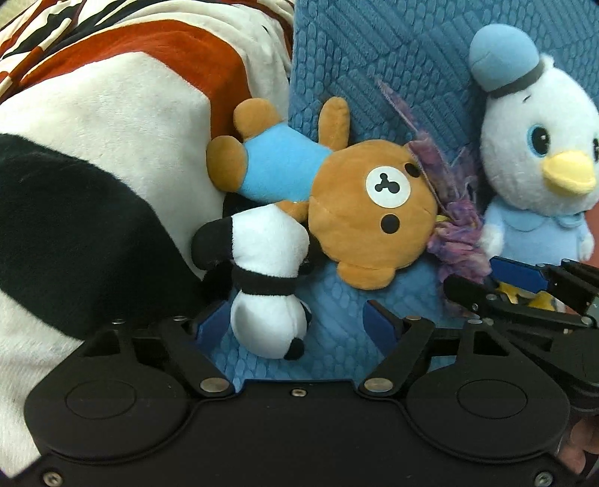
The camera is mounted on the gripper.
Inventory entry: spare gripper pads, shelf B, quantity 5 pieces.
### distance from camera to the spot at pixel x=306, y=194?
23.3 centimetres

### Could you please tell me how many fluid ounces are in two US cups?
There are 16 US fluid ounces in two US cups.

### How far does the camera sit from the upside-down panda plush at x=268, y=285?
18.0 centimetres

### what is distance of the blue cushion at x=393, y=56 to the camera
20.2 centimetres

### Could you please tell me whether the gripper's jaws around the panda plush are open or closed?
They are open.

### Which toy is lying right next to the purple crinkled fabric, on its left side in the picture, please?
The brown bear plush is just to the left of the purple crinkled fabric.

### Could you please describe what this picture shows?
A black robotic gripper is held over several plush toys, including a panda, a brown bear and a white duck, lying on a textured blue surface beside a patterned blanket.

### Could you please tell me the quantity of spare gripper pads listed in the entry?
The entry lists 5 pieces.

